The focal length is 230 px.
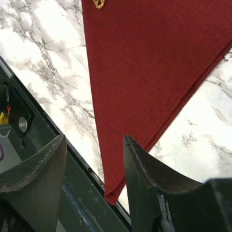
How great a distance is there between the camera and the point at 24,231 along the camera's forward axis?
71mm

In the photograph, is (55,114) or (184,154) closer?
(184,154)

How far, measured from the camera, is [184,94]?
247 millimetres

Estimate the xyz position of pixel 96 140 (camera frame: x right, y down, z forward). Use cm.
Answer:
(-2.9, 3.5, 33.8)

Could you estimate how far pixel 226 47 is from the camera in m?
0.22

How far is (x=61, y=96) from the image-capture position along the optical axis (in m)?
0.37

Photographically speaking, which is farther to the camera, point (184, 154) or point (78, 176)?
point (78, 176)

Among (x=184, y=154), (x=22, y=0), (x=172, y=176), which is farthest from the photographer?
(x=22, y=0)

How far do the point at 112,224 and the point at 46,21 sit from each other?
34.0 centimetres

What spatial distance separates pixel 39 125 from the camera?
0.42m

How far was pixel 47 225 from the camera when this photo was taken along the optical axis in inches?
3.89

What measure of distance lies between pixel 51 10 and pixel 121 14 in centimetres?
14.6

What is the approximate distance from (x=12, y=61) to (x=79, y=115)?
0.22m

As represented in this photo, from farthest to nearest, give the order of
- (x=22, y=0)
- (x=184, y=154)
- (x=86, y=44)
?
(x=22, y=0), (x=86, y=44), (x=184, y=154)

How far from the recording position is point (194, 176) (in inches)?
10.08

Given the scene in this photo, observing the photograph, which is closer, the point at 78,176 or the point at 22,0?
the point at 78,176

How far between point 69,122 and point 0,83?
0.20 m

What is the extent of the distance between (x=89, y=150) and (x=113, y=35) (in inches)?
6.75

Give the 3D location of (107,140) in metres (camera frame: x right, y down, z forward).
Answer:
(-0.012, 0.033, 0.315)

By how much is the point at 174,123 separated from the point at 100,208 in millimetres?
184

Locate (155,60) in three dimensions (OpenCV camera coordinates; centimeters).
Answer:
(4.5, -6.3, 26.3)

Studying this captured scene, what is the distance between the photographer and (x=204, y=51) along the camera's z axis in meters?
0.23

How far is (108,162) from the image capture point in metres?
0.32
